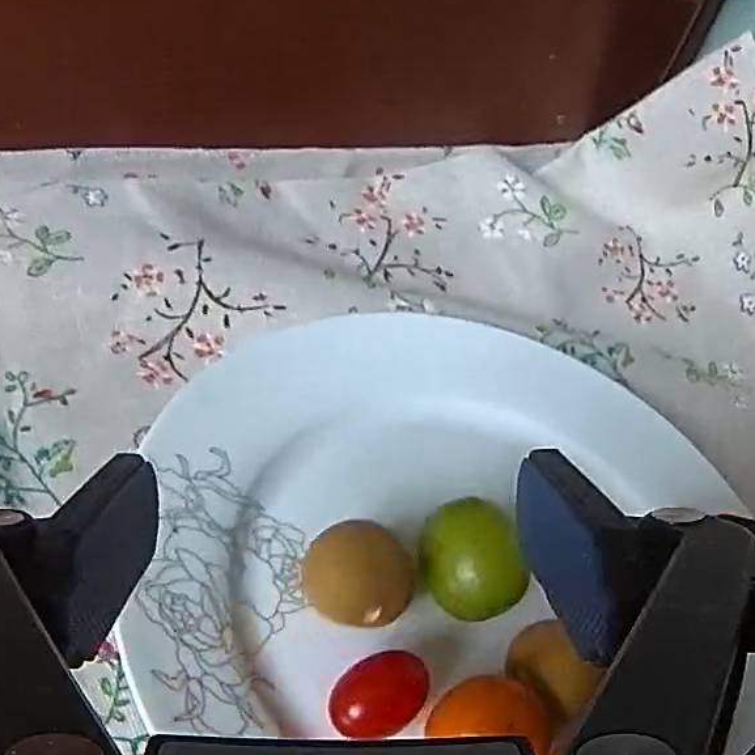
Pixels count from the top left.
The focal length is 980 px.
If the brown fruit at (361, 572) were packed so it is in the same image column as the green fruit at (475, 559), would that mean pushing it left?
no
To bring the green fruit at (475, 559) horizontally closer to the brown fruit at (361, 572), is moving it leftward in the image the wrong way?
no
